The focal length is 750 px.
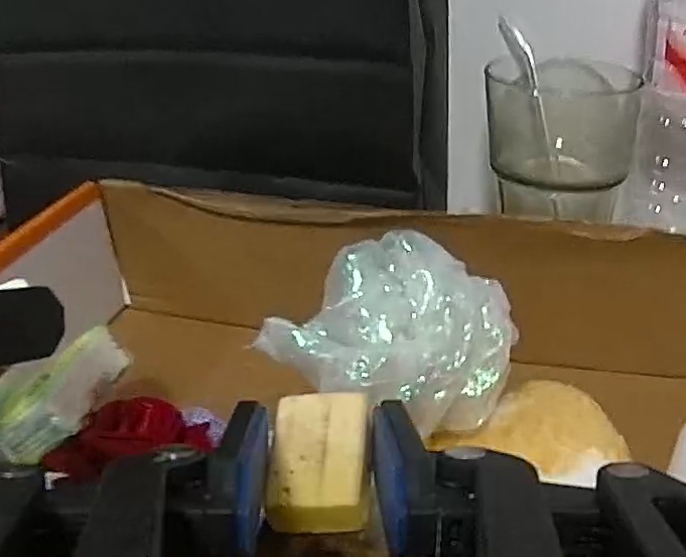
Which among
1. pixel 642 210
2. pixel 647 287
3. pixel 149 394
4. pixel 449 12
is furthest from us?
pixel 449 12

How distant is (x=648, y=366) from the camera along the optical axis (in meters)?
0.317

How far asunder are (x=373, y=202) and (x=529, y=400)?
0.173m

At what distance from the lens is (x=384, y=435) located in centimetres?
12.1

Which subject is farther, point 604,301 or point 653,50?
point 653,50

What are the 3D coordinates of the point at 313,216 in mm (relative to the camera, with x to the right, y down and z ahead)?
(-13, -27, 327)

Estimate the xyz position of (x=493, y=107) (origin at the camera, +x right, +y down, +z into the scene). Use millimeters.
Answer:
(79, -89, 382)

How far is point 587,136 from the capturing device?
0.359 m

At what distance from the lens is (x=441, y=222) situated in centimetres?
31.2

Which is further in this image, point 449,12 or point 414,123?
point 449,12

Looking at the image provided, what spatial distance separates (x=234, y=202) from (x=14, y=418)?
5.66 inches

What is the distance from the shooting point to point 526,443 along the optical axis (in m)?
0.191

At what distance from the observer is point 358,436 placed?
5.14 inches

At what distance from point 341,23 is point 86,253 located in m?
0.162

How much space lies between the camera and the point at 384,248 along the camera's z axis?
21.0 centimetres

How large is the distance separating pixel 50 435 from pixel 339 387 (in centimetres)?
11.0

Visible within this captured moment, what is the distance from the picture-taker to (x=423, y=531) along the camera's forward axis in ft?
0.309
